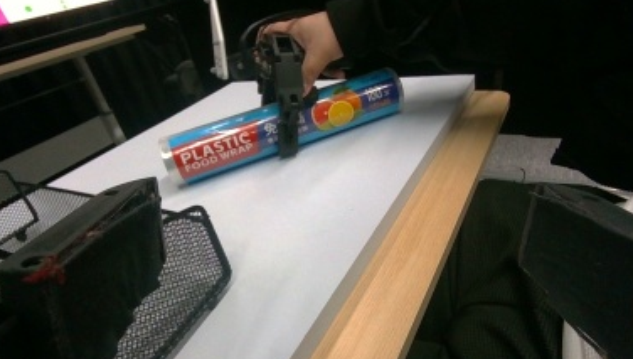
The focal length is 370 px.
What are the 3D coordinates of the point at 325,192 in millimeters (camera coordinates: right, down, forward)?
(9, 13, 364)

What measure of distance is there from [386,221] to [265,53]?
0.738 ft

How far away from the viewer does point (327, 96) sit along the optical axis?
0.447m

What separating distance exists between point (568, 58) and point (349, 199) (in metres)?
0.257

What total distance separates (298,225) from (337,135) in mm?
179

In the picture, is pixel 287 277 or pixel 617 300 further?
pixel 287 277

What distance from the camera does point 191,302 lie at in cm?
24.5

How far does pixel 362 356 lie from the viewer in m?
0.231

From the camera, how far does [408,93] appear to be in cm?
54.7

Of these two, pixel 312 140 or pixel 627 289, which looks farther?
pixel 312 140

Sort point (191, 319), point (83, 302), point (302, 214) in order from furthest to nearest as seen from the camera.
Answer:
point (302, 214) > point (191, 319) > point (83, 302)

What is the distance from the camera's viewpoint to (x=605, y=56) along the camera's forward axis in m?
0.347

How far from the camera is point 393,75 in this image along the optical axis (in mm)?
467

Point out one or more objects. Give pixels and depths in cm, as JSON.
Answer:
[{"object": "roll", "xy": [219, 145], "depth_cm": 42.0}]

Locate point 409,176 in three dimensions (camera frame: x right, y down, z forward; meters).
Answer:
(0.091, -0.003, 0.360)

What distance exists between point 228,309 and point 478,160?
29.3 centimetres

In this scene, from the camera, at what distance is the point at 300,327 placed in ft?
0.777

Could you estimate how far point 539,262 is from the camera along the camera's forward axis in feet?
0.283
